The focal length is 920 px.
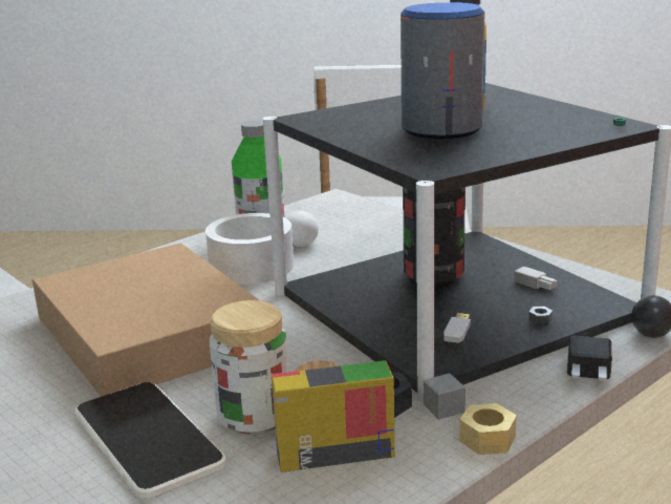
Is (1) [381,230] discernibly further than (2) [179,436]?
Yes

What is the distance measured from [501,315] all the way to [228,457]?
320 millimetres

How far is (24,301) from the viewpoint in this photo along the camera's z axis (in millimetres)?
990

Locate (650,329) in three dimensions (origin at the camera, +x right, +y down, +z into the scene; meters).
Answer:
(0.290, 0.071, 0.841)

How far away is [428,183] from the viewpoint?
702 mm

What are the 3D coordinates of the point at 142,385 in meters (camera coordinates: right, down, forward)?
(-0.168, 0.116, 0.798)

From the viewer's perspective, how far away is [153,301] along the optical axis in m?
0.872

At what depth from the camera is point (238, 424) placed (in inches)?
28.66

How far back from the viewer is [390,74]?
2573 millimetres

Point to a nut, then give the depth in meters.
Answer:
[488,428], 0.693 meters

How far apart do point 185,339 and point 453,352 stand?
241 millimetres

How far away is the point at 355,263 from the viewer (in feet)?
3.457

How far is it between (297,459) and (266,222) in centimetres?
43.3

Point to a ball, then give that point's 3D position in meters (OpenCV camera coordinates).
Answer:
(653, 316), at (0.292, 0.059, 0.837)

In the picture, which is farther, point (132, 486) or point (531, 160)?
point (531, 160)

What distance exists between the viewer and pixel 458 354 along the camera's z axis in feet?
2.695

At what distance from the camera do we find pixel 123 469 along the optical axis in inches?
26.98

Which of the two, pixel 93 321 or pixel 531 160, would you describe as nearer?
pixel 531 160

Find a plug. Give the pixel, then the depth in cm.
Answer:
(534, 278), 93.8 cm

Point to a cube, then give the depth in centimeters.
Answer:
(444, 396), 73.7 centimeters

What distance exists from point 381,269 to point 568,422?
1.049ft
